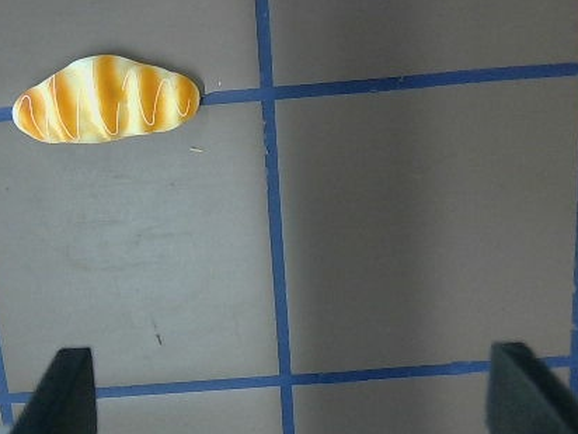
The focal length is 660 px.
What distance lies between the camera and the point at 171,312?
535mm

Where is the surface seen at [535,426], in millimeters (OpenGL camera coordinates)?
(45, -39, -126)

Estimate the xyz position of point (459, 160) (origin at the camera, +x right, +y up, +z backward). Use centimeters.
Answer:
(13.1, 4.3, -51.5)

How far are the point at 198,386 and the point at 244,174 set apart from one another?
0.612 ft

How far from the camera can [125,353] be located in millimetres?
543

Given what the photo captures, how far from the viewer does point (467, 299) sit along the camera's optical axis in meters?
0.55

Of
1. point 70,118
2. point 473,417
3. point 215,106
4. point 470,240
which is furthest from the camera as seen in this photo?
point 473,417

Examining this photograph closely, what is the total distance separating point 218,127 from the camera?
0.50 meters

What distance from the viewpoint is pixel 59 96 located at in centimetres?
45.8

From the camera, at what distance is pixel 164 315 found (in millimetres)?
536

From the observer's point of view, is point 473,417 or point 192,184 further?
point 473,417

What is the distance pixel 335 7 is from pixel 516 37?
136 millimetres

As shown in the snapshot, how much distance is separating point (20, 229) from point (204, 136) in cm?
16.5

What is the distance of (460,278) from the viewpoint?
54.1 cm

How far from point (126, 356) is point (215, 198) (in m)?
0.15

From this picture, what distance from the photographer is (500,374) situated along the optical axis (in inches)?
5.60

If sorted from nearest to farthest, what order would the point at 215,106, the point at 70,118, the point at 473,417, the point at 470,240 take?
the point at 70,118, the point at 215,106, the point at 470,240, the point at 473,417

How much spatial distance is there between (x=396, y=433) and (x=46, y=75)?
410mm

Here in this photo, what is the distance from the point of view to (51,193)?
1.654 ft

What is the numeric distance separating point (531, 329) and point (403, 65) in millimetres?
242

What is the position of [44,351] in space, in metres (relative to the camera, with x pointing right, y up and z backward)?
(-0.204, -0.113, -0.539)

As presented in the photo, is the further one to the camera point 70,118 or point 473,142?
point 473,142

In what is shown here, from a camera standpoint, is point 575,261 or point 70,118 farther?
point 575,261
